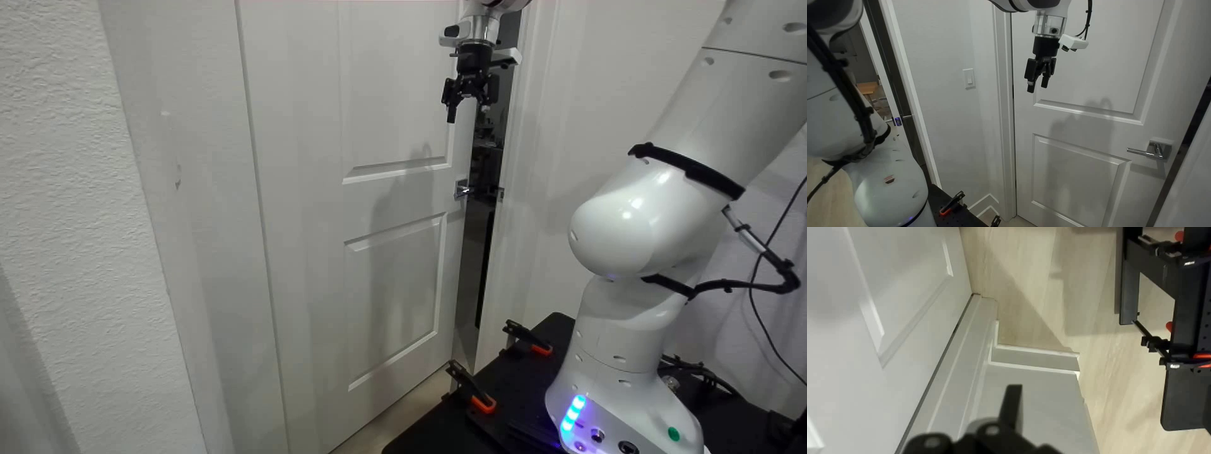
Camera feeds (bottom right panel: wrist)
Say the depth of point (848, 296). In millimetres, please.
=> around 485 millimetres
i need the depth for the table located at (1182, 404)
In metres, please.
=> around 0.678 metres
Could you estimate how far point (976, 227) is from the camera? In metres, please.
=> around 1.273 metres
